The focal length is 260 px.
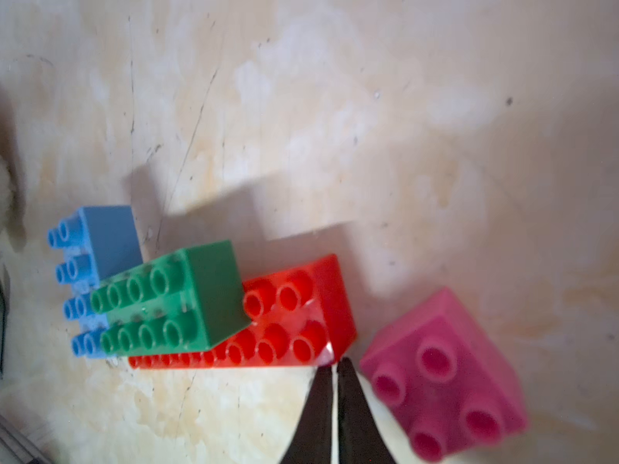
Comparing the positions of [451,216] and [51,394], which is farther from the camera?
[51,394]

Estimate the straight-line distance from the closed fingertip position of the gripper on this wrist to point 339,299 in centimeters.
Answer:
2.6

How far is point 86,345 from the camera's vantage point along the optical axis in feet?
0.434

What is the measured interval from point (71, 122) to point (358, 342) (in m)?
0.247

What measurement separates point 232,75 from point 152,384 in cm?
19.6

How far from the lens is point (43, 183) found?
24.3 cm

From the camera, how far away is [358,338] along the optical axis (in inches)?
4.11

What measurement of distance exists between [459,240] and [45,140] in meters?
0.312

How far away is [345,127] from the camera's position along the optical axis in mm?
95

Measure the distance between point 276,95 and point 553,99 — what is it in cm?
9.2

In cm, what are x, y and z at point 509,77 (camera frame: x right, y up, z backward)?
(5.7, 4.1, -6.9)

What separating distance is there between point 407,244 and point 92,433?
1.102ft

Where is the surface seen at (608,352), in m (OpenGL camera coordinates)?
(0.082, -0.031, -0.065)

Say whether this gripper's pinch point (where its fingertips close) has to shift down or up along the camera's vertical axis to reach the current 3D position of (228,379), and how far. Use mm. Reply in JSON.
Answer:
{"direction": "down", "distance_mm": 27}

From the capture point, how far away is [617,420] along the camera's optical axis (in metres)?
0.066

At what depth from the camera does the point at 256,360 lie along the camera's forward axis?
0.100 metres

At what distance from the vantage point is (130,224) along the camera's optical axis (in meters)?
0.136

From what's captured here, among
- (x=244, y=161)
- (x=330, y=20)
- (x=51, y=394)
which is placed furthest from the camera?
(x=51, y=394)

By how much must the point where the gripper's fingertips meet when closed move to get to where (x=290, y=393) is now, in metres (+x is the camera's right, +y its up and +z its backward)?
(-0.017, -0.023, -0.032)

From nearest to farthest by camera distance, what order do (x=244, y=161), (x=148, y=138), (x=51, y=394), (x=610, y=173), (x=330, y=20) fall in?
(x=610, y=173) → (x=330, y=20) → (x=244, y=161) → (x=148, y=138) → (x=51, y=394)

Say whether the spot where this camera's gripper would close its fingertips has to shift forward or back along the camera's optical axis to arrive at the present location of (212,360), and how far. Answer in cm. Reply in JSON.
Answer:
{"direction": "forward", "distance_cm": 1.8}

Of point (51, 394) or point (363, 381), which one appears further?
point (51, 394)

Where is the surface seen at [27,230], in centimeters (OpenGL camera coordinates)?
(-27.2, 0.1, -27.6)

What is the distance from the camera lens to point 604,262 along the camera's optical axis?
63 millimetres

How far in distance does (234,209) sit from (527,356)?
0.125 meters

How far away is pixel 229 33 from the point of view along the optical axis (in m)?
0.118

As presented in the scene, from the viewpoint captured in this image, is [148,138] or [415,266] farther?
[148,138]
